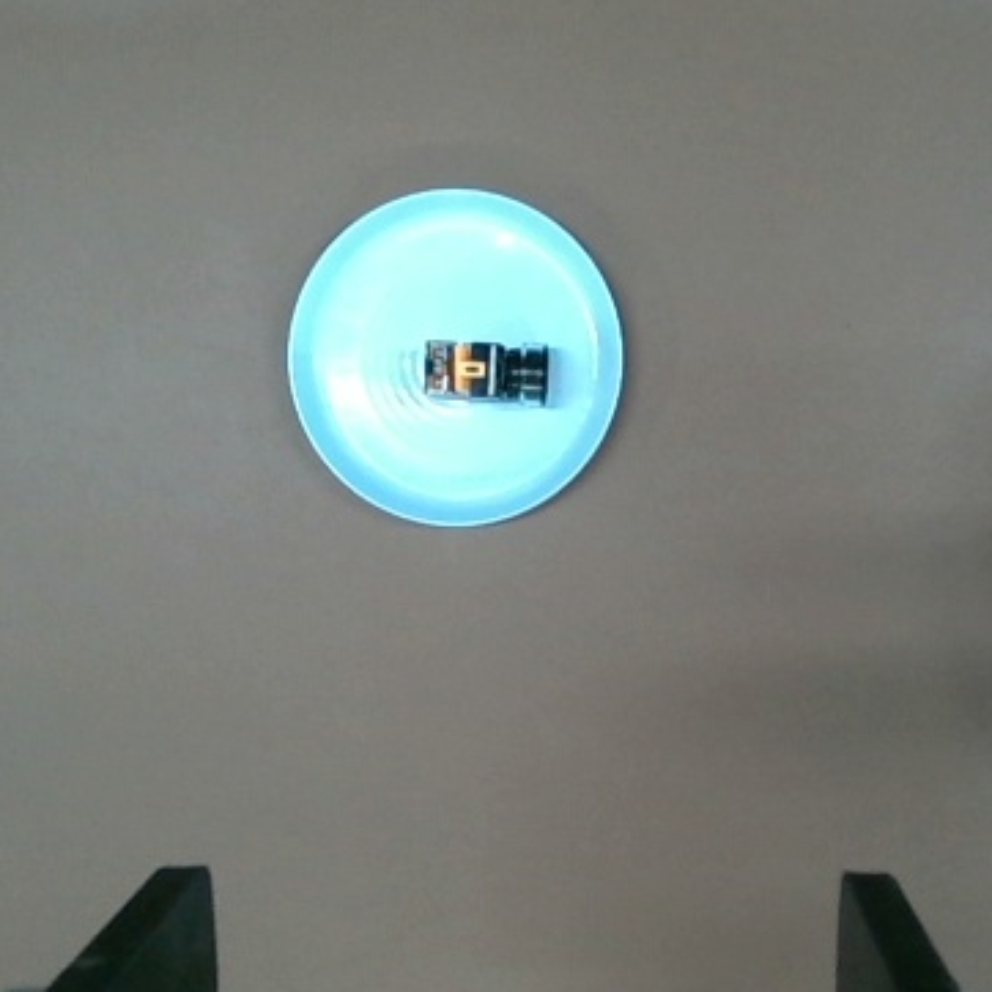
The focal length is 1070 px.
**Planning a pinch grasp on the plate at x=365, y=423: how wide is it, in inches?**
7.3 in.

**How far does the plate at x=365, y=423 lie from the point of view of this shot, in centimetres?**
60.1 cm.

